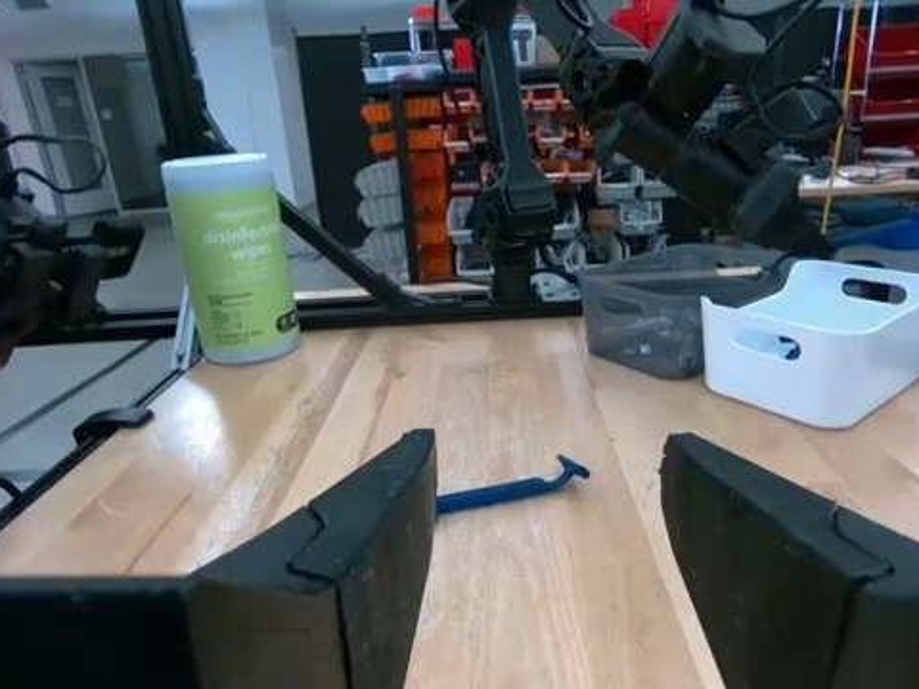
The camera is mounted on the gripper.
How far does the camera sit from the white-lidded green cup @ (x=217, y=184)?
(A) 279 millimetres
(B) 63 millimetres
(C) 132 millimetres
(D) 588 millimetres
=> D
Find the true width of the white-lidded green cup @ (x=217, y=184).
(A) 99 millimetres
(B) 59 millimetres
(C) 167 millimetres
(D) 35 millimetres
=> A
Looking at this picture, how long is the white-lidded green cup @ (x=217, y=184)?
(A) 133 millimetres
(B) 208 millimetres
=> B
